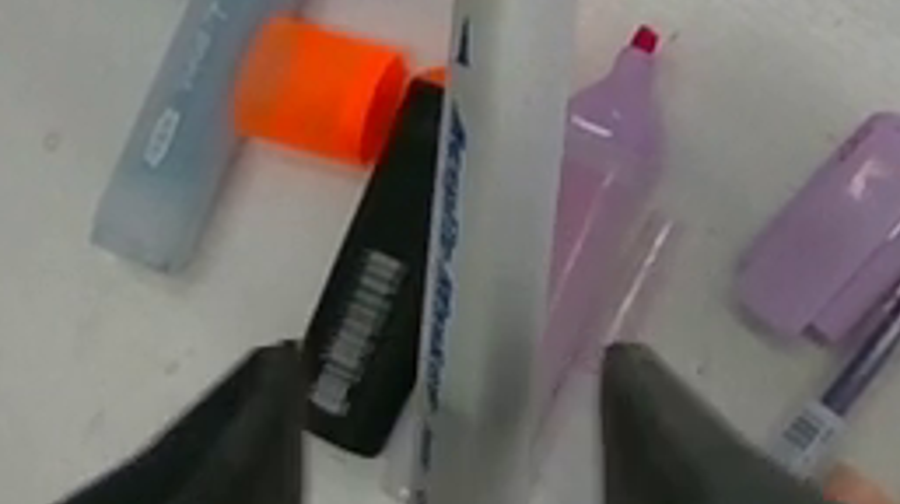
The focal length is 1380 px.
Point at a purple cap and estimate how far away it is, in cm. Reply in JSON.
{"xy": [887, 204], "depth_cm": 23.8}
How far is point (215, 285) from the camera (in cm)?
29.8
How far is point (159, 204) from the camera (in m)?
0.294
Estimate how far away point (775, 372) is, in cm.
25.3
